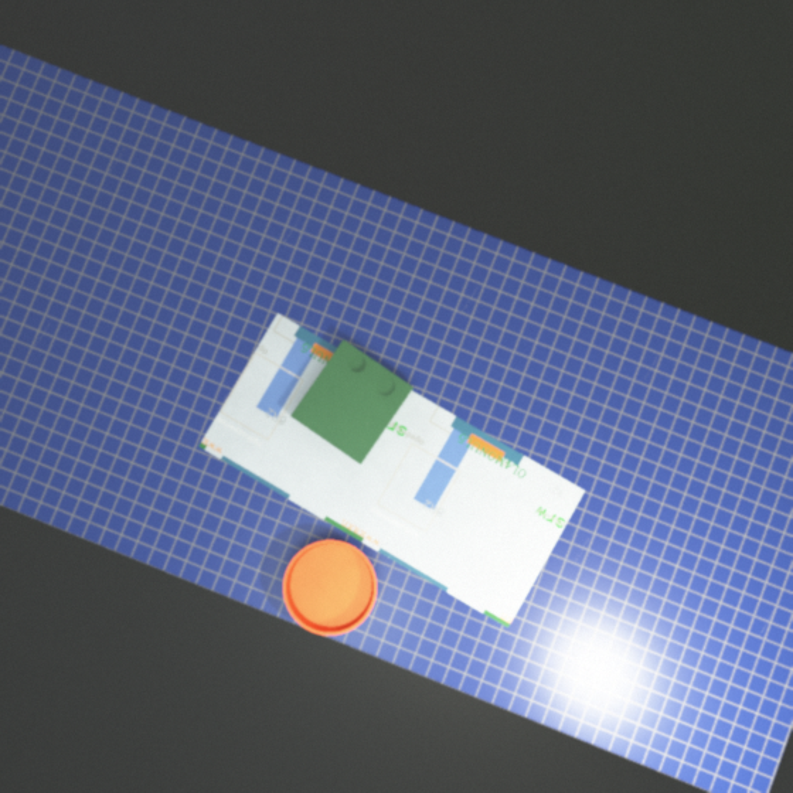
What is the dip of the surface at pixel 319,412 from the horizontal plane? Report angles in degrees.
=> 0
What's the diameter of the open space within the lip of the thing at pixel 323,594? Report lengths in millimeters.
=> 121
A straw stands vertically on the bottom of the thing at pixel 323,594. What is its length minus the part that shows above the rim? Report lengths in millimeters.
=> 19
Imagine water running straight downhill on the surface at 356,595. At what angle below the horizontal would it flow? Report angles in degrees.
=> 0
